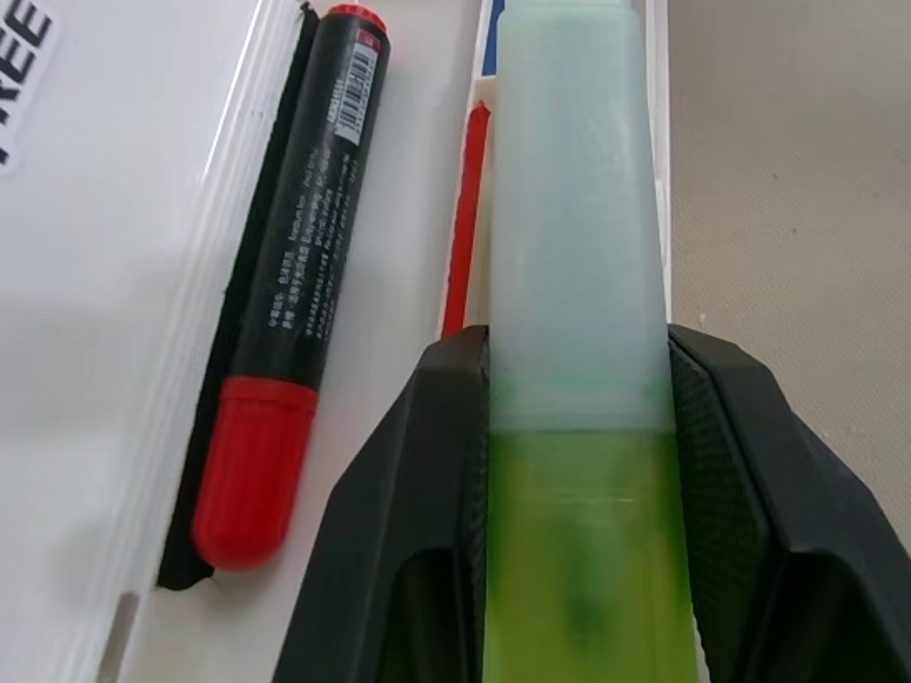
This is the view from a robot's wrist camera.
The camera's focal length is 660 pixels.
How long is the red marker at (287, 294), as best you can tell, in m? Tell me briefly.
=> close to 0.127 m
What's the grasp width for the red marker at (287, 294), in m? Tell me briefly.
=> roughly 0.017 m
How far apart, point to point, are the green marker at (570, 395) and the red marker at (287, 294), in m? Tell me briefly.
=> roughly 0.070 m
